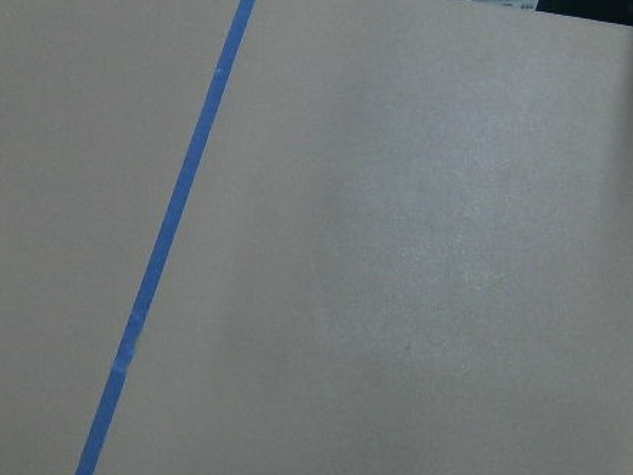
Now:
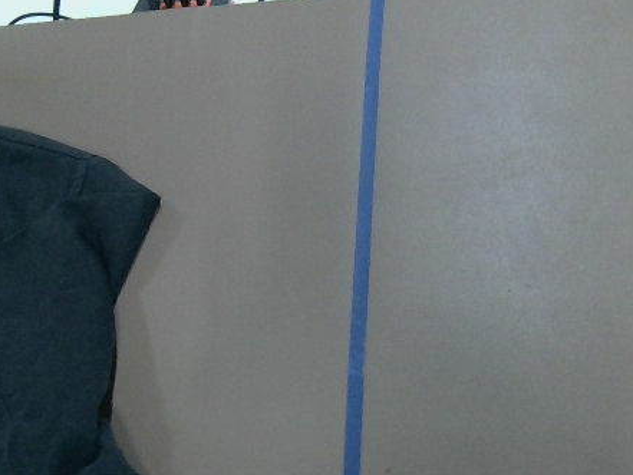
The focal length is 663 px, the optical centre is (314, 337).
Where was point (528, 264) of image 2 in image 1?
[321, 297]
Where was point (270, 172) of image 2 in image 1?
[94, 138]
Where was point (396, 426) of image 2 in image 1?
[143, 435]
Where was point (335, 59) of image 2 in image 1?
[195, 32]
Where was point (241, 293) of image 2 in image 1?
[29, 259]
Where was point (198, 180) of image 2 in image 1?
[19, 127]
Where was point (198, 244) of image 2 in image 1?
[0, 197]
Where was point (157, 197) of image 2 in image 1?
out of view
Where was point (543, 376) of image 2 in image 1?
[300, 416]
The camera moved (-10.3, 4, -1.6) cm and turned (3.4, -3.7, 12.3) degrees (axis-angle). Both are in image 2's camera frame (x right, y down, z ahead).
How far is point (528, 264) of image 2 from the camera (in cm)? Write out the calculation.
In image 1: (321, 297)
Lens distortion: small
With the camera's turn undone = (321, 297) rotated by (-3.4, 3.7, -12.3) degrees = (359, 331)
Shift in x = 359 - 528 = -169 px
Pixels from centre = 359 - 314 = 45 px
Depth = (focal length * move right - pixels from centre * move ahead) / shift = (663 * (-10.3) - 45 * (-1.6)) / (-169) = (-6828.9 - (-72)) / (-169) = -6756.9 / (-169) = 40.0 cm
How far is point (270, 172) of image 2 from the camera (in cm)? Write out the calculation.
In image 1: (94, 138)
Lens distortion: small
With the camera's turn undone = (94, 138) rotated by (-3.4, 3.7, -12.3) degrees = (111, 228)
Shift in x = 111 - 270 = -159 px
Pixels from centre = 111 - 314 = -203 px
Depth = (focal length * move right - pixels from centre * move ahead) / shift = (663 * (-10.3) - (-203) * (-1.6)) / (-159) = (-6828.9 - 324.8) / (-159) = -7153.7 / (-159) = 45.0 cm
